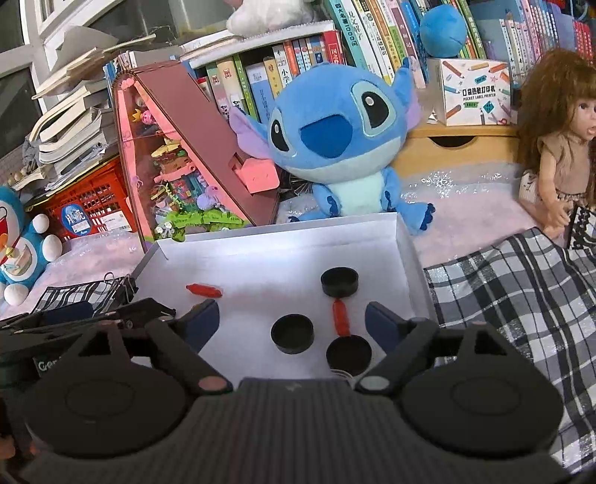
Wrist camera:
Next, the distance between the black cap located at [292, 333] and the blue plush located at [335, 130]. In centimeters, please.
17.3

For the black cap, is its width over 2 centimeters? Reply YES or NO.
YES

